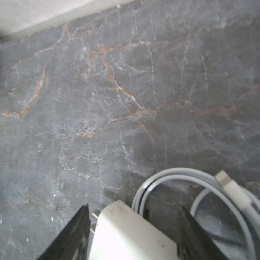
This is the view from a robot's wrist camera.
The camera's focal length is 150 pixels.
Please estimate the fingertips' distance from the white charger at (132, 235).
~1.3 centimeters
